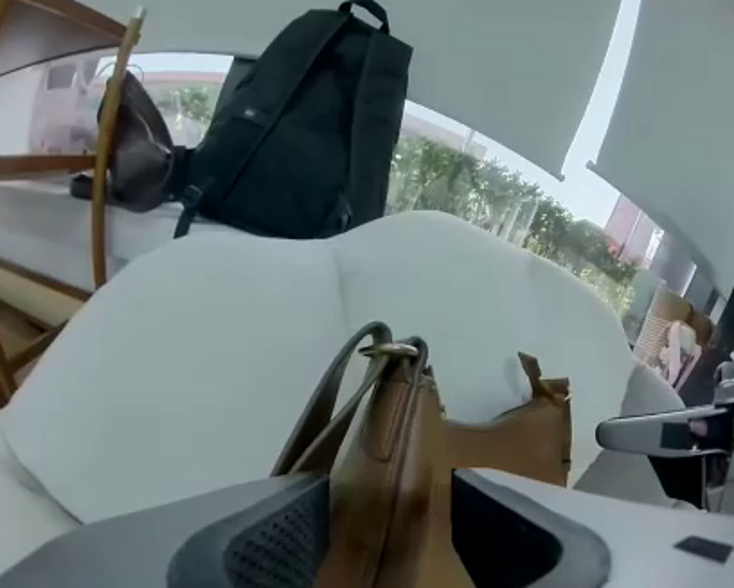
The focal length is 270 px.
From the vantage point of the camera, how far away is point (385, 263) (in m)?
0.25

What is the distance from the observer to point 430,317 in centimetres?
24.5

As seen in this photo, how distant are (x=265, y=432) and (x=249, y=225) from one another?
36.8 centimetres

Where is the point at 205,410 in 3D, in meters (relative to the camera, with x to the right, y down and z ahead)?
(-0.093, 0.063, 0.134)

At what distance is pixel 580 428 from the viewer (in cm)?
24.5

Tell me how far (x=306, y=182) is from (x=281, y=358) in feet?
1.11

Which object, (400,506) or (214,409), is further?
(214,409)

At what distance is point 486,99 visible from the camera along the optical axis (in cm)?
53.5

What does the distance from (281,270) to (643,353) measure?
96.0 cm

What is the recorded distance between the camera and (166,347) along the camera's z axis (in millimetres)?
134

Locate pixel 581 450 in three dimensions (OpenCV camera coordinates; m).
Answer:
(0.272, 0.191, 0.245)

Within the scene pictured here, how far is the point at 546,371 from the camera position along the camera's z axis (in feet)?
0.84

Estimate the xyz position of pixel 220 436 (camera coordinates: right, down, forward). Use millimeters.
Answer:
(-85, 77, 132)

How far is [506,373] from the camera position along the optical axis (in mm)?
241

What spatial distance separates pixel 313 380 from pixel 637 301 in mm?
1239

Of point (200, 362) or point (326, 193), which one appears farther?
point (326, 193)

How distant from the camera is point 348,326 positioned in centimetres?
22.3

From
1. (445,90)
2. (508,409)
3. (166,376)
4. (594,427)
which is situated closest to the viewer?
(166,376)

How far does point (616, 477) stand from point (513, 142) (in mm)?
705

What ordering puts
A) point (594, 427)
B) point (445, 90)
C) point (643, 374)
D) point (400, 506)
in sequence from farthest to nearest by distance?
1. point (445, 90)
2. point (643, 374)
3. point (594, 427)
4. point (400, 506)

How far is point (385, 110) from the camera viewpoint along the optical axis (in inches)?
17.86

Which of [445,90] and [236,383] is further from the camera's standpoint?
[445,90]

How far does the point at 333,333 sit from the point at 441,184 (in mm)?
775
